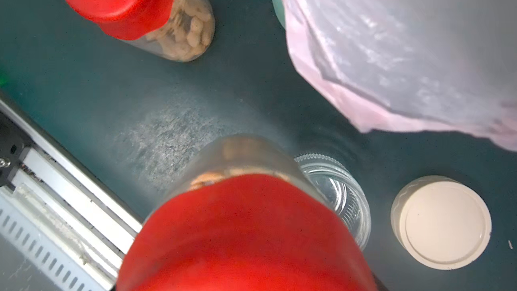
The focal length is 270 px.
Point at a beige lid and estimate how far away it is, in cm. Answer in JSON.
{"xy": [439, 213], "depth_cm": 25.3}
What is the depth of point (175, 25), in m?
0.197
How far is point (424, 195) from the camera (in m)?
0.254
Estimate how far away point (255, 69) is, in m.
0.285
